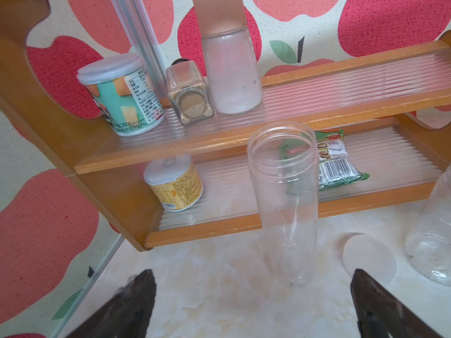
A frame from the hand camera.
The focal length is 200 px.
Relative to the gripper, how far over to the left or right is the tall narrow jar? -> Maybe 2.2 centimetres right.
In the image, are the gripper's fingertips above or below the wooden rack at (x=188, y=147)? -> In the image, the gripper's fingertips are below the wooden rack at (x=188, y=147).
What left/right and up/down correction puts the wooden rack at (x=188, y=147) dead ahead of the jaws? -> Roughly 6.4 centimetres left and 1.4 centimetres up.
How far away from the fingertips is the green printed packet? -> Estimated at 25.0 centimetres.
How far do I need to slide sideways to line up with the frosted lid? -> I'd say 14.1 centimetres right.
